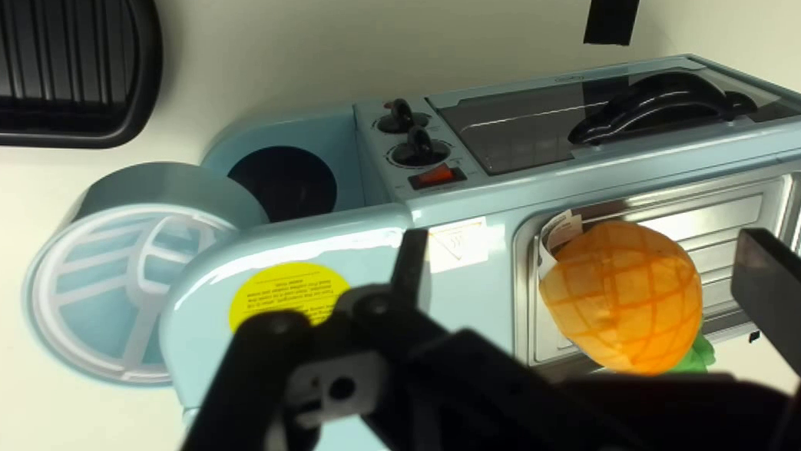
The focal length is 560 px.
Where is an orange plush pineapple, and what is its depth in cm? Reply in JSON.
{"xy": [626, 297], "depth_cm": 30.3}
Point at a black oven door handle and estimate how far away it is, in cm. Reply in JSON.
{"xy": [660, 101], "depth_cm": 36.7}
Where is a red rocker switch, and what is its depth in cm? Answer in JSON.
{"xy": [437, 175], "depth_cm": 32.9}
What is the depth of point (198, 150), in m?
0.46
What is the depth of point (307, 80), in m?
0.47
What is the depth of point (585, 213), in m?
0.34
